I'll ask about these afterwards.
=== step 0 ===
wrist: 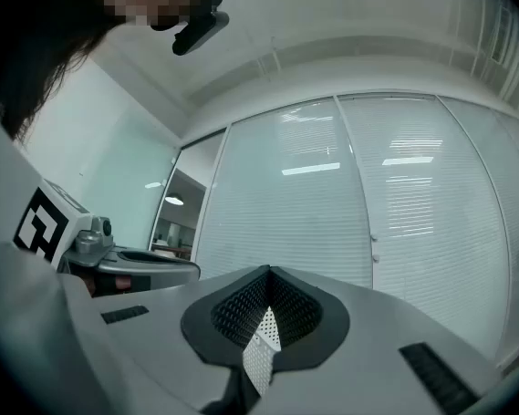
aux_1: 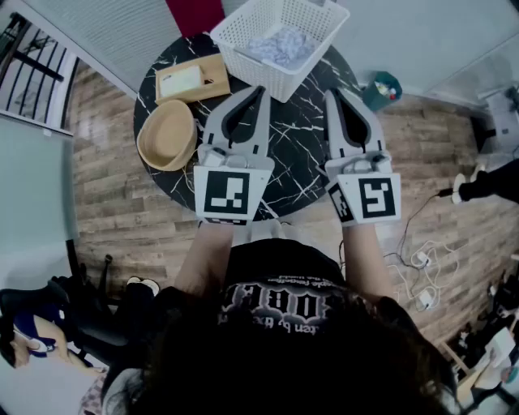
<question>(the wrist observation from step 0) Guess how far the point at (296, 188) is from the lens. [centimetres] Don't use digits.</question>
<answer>seventy-eight centimetres</answer>
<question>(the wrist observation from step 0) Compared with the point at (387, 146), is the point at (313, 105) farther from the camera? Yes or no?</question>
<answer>yes</answer>
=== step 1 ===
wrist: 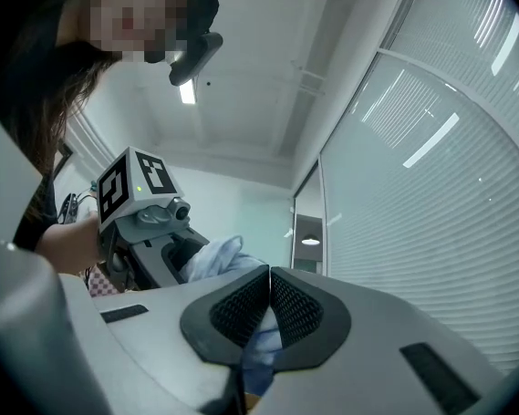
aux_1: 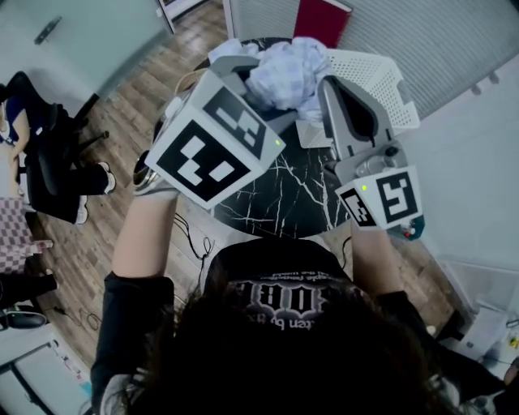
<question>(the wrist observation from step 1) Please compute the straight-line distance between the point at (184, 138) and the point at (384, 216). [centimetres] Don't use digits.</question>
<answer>three hundred forty-eight centimetres</answer>
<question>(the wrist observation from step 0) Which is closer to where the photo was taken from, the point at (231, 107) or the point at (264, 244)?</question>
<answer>the point at (264, 244)</answer>
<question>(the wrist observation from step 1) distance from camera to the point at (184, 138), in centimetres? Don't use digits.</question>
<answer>two hundred sixty-five centimetres</answer>
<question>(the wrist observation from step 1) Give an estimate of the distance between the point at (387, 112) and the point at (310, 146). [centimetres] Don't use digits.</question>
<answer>one hundred nineteen centimetres</answer>
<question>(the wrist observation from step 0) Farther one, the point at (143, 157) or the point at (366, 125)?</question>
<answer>the point at (143, 157)</answer>
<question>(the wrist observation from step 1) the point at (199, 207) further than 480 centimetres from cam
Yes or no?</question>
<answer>no</answer>
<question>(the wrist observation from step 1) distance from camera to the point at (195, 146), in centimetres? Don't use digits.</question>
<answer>two hundred fifty-nine centimetres</answer>
